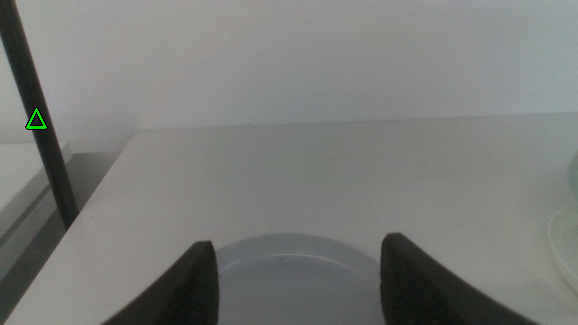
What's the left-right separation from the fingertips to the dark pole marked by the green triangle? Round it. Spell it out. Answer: twenty-five centimetres to the left
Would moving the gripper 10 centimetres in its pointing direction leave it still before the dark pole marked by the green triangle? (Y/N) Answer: Y
